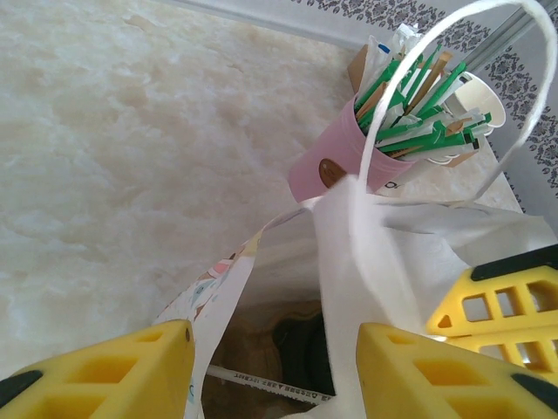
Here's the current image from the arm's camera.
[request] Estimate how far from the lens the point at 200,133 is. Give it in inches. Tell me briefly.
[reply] Looks like 18.4 in.
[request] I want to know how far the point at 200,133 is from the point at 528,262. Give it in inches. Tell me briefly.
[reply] Estimated: 16.3 in.
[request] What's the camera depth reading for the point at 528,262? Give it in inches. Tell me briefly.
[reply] Roughly 4.8 in from the viewpoint.
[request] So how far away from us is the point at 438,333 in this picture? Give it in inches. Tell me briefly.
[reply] The camera is 5.6 in from the point at 438,333.
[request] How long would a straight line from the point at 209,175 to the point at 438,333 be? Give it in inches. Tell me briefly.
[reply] I get 13.9 in.
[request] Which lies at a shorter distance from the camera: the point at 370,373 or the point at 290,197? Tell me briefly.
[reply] The point at 370,373 is nearer.
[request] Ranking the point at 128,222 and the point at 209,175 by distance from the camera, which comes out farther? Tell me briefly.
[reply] I'd go with the point at 209,175.
